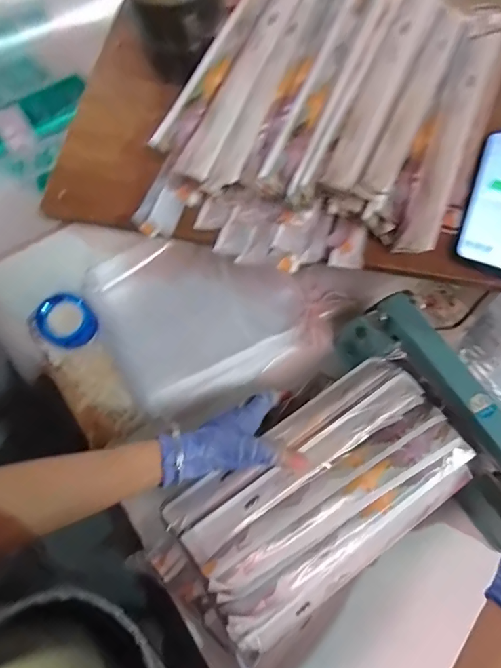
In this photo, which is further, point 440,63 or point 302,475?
point 440,63

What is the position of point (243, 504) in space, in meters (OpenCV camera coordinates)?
(-0.006, 0.159, 0.391)

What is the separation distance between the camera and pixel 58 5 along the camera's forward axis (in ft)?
2.775

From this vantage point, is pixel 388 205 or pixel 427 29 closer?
pixel 388 205

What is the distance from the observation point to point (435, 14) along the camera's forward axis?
48.9 cm

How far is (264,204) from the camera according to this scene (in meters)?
0.444

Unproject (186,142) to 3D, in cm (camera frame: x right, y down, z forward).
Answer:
(-5.7, -17.3, 42.8)

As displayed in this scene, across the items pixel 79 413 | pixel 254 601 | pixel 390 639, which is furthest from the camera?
pixel 79 413

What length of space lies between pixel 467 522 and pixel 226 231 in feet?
1.357

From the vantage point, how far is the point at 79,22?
87.0 centimetres

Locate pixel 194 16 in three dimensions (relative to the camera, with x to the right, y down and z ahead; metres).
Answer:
(-0.052, -0.301, 0.459)

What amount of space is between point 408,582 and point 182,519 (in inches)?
11.18

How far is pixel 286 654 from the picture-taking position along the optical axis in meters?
0.413

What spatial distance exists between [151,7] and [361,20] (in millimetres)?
211

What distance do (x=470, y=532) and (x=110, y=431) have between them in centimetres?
43.2

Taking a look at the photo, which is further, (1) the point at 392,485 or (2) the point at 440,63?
(2) the point at 440,63

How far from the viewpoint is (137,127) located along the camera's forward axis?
1.667ft

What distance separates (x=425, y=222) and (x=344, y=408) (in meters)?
0.190

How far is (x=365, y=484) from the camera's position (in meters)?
0.390

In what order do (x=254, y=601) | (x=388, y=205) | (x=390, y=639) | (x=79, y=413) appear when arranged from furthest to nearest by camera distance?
1. (x=79, y=413)
2. (x=390, y=639)
3. (x=388, y=205)
4. (x=254, y=601)

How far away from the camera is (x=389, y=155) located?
1.371ft

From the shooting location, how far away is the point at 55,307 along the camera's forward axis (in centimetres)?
56.7

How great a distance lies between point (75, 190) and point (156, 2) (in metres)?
0.190
